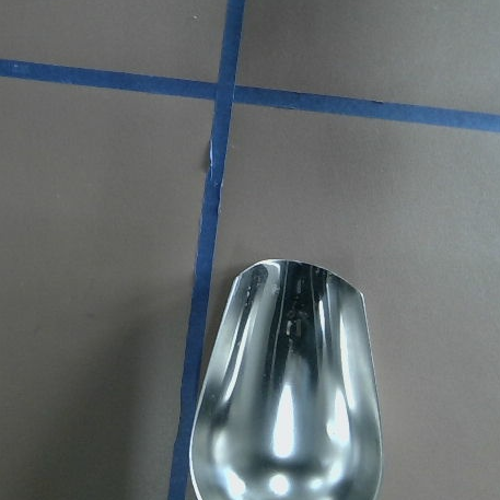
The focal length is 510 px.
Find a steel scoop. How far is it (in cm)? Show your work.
Location: (290, 395)
Opposite edges: (204, 381), (375, 381)
Apparent size = 375 - 204 = 171 px
Real size: about 9.5 cm
Depth = focal length * real size / apparent size = 510 * 9.5 / 171 = 28.3 cm
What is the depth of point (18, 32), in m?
0.296
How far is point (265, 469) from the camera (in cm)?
26.9
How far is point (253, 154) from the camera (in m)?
0.295
